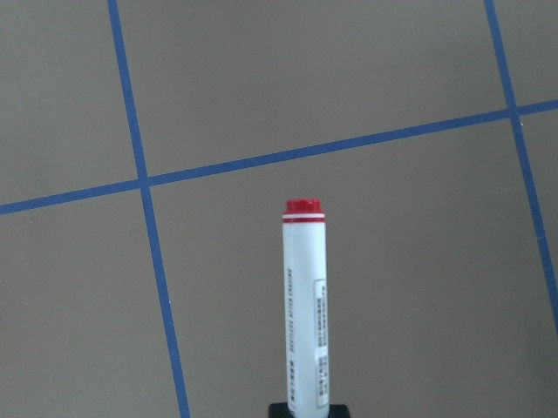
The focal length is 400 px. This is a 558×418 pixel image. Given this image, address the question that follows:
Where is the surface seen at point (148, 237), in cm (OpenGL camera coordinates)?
(-13.8, -2.8, -42.8)

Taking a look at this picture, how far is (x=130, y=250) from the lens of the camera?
0.427 meters

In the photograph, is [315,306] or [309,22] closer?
[315,306]

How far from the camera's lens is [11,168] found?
43.0 centimetres

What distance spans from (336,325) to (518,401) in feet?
0.678

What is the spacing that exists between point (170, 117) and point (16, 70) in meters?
0.175

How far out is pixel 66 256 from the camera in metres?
0.427

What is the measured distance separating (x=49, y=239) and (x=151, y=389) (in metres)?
0.192

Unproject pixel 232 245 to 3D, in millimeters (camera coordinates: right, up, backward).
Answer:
(-49, -36, -428)

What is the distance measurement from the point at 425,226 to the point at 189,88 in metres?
0.292

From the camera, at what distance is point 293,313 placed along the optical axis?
139mm

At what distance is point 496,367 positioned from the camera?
1.393 ft

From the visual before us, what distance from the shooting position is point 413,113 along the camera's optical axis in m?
0.435

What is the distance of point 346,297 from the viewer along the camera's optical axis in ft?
1.401

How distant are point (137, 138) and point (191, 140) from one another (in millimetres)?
58

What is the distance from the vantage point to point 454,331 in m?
0.426

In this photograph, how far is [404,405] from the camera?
423mm

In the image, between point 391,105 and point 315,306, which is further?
point 391,105

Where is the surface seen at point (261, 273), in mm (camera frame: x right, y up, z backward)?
(-18, -66, -427)

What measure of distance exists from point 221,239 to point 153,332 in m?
0.120
